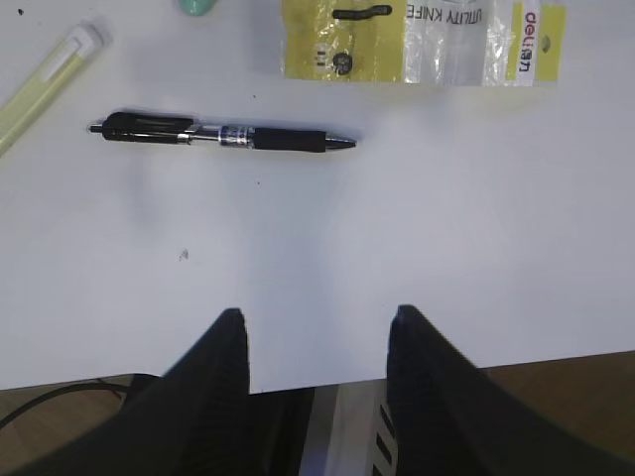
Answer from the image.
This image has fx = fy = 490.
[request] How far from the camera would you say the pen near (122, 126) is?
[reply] 265 millimetres
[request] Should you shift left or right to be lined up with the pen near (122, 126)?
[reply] left
